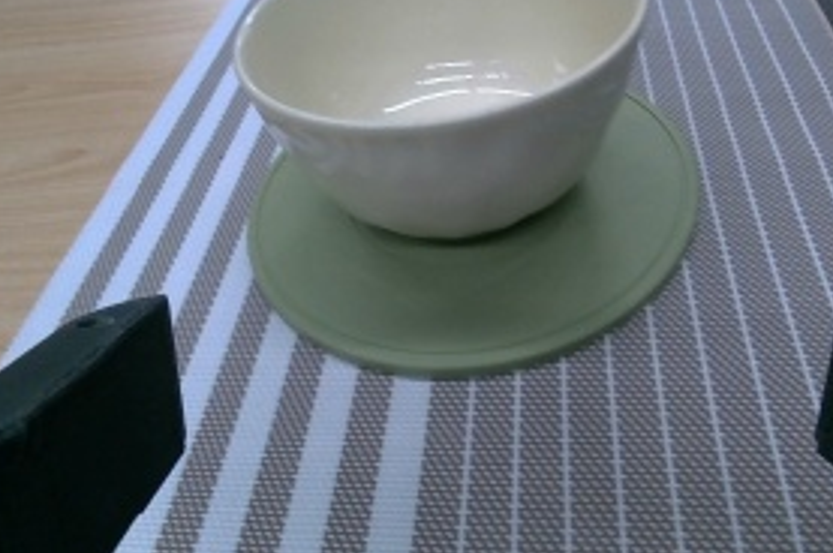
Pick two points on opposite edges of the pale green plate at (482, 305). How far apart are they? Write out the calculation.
Physical span ≈ 14.4 cm
Edge pixels: (259, 286), (695, 213)
Apparent span = sqrt((695 - 259)^2 + (286 - 213)^2) = 442 px
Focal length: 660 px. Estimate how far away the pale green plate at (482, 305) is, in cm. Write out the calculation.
Distance from the camera = focal length * physical span / apparent span = 660 * 14.4 / 442 = 21.5 cm
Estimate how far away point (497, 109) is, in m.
0.15
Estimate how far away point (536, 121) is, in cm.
15.9
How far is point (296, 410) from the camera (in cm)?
19.1
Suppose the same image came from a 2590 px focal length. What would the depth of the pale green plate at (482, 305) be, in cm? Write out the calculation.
Distance from the camera = focal length * physical span / apparent span = 2590 * 14.4 / 442 = 84.4 cm
